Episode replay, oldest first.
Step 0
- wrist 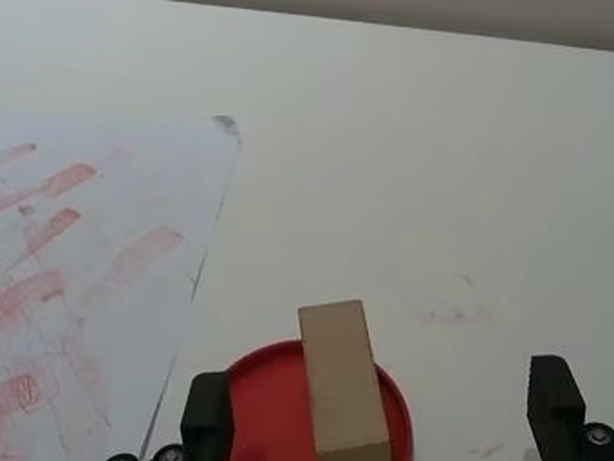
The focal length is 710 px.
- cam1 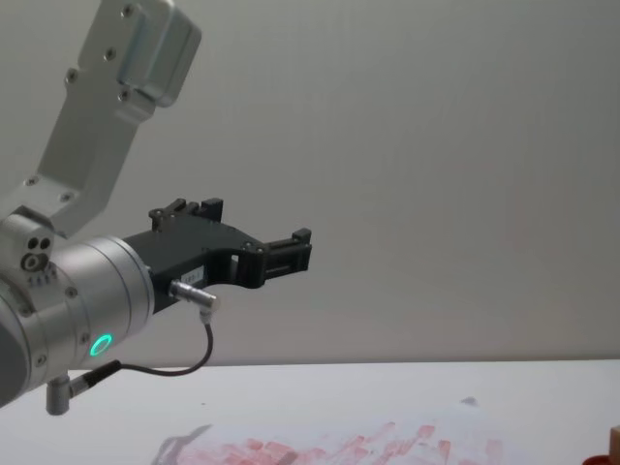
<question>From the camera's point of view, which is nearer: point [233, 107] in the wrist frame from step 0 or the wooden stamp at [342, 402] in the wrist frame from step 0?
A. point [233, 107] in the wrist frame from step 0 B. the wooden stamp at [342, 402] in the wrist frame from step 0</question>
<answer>B</answer>
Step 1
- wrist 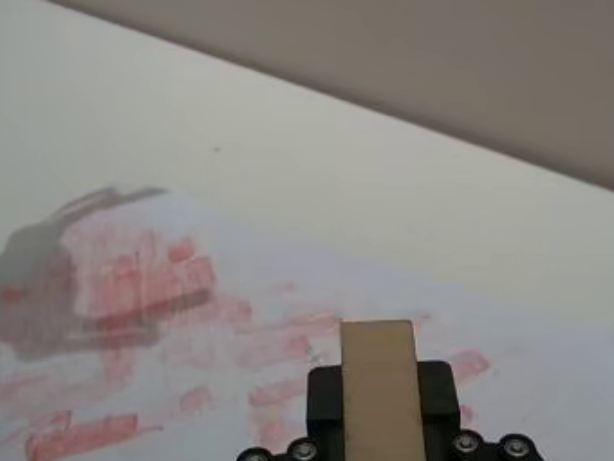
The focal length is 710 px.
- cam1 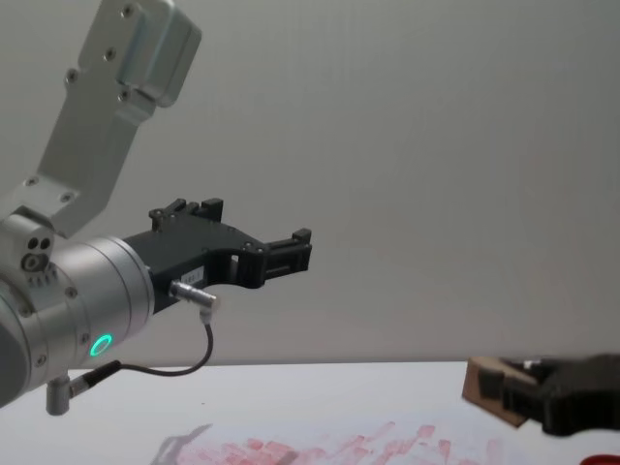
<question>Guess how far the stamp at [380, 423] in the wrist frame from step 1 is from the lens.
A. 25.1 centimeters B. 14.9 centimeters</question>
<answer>B</answer>
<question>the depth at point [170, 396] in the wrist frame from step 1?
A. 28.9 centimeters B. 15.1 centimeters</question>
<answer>A</answer>
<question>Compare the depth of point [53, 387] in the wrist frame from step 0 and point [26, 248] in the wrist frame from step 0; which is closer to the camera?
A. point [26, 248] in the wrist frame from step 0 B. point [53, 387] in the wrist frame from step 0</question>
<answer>B</answer>
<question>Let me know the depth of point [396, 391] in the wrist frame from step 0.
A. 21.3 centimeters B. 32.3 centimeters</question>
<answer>A</answer>
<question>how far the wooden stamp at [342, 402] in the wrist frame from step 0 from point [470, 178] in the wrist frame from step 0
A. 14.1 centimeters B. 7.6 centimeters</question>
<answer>A</answer>
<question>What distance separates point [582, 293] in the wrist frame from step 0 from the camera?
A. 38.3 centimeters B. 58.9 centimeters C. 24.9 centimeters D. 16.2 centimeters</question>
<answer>C</answer>
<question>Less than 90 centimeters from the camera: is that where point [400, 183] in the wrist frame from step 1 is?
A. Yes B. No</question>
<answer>A</answer>
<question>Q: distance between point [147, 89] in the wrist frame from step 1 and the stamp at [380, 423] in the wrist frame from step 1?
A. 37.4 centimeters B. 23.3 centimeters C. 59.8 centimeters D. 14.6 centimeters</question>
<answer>A</answer>
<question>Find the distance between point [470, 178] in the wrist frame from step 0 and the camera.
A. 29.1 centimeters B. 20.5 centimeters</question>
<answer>A</answer>
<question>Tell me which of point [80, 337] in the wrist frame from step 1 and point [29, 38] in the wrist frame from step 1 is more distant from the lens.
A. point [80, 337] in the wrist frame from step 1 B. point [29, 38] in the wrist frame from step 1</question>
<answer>B</answer>
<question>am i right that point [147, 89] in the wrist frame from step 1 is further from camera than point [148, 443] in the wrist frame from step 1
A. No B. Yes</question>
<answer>B</answer>
